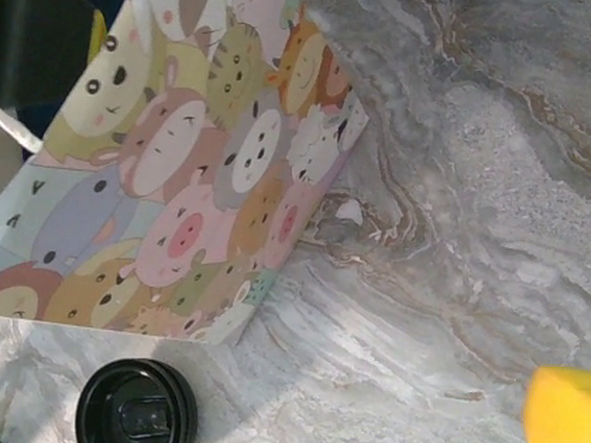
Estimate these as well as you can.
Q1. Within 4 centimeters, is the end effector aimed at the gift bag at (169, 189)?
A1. No.

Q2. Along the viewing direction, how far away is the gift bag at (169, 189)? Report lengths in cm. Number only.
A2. 26.1

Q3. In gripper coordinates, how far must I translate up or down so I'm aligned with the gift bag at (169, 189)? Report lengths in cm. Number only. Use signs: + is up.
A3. -4.0

